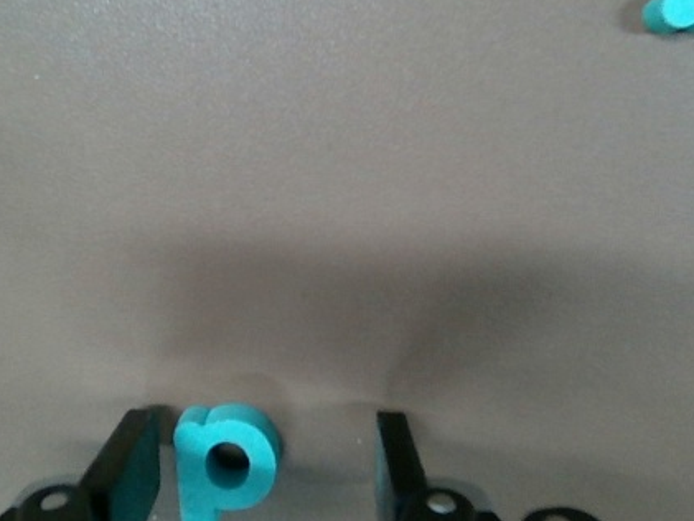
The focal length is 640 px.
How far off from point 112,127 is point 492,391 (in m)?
0.110

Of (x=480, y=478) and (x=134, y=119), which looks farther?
(x=480, y=478)

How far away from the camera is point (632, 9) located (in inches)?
5.57

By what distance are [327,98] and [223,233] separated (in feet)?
0.130

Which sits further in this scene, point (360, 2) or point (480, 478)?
point (480, 478)

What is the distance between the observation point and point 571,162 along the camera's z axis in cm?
14.9

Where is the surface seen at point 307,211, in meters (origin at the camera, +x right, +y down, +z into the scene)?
(-0.009, -0.012, 0.149)

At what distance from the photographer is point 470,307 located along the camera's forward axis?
0.155m

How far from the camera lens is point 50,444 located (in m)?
0.159

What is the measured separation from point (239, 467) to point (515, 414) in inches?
2.73

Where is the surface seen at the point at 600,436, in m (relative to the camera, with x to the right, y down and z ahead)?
(0.063, 0.043, 0.164)

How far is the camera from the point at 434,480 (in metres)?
0.165

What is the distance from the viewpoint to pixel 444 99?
0.144 m

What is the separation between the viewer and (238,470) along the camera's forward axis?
161mm

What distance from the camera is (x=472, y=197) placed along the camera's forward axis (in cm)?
15.0

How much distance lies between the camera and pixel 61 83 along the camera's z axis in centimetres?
14.0

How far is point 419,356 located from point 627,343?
0.165 feet

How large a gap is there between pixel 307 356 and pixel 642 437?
85mm

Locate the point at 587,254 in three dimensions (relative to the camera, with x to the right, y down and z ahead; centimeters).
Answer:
(5.7, -0.2, 15.4)

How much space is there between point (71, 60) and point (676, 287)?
0.151 meters
